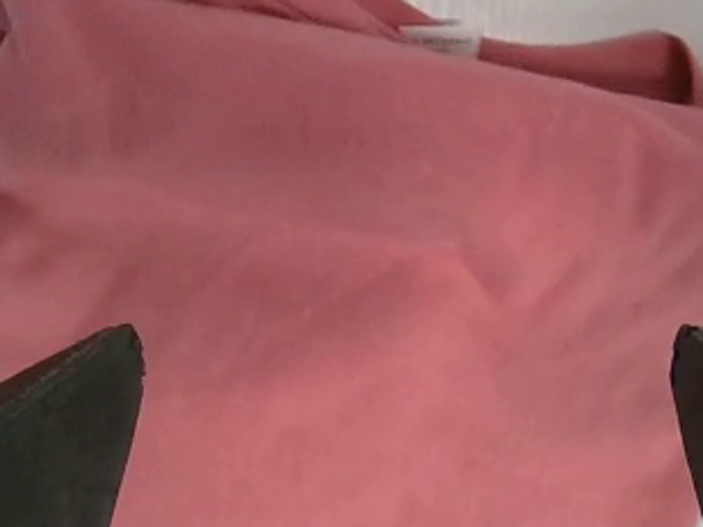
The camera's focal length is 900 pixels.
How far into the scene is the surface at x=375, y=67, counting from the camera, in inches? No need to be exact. 8 inches
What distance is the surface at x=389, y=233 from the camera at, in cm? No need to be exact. 21 centimetres
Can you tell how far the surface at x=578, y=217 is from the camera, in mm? 229 millimetres
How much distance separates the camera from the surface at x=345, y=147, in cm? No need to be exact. 19 centimetres
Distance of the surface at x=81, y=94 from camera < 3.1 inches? no
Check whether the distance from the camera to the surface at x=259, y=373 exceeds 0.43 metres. no
